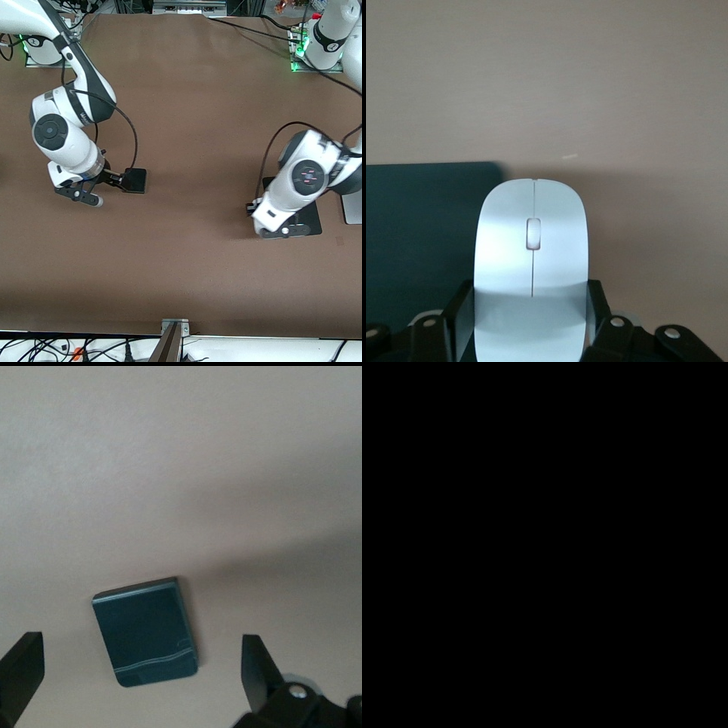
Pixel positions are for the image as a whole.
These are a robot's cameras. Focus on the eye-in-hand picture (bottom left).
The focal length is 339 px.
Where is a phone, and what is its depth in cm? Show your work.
Position in the image: (146, 631)
Endpoints: (133, 586), (160, 681)
Size in the image = √((160 − 133)² + (681 − 586)²) = 99 px
True size ≈ 8.4 cm
Distance from the camera = focal length × true size ÷ size in the image = 339 × 8.4 ÷ 99 = 28.8 cm
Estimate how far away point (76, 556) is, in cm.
28.5
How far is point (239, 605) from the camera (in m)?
0.277
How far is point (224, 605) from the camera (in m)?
0.279
